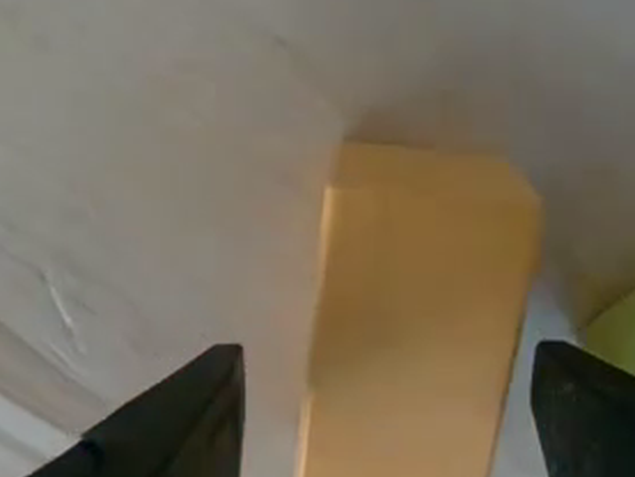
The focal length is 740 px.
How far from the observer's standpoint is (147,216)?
0.14 m

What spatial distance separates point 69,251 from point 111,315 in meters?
0.01

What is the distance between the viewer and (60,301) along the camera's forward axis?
5.59 inches

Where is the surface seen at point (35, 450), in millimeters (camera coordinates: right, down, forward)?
(-58, 44, 153)

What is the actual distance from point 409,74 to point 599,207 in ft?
0.14

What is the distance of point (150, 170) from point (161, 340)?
0.03 metres

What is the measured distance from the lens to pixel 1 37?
0.420 ft

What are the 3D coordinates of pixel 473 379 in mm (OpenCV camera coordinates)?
(22, 20, 106)

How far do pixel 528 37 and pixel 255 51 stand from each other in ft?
0.15

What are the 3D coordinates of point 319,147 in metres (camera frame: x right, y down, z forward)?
(0.000, -0.016, 0.130)

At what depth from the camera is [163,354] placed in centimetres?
14.4

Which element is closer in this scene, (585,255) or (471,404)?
(471,404)

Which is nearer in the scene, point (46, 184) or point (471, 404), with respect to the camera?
point (471, 404)

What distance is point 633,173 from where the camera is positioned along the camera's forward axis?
12.8 centimetres

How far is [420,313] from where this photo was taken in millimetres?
104

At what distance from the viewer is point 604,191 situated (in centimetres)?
12.9

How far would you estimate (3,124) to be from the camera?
133mm

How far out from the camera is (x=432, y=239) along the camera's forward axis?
0.332ft

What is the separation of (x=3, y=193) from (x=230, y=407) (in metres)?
0.07

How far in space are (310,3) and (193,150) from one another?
0.03 metres

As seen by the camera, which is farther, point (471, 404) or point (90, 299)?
point (90, 299)
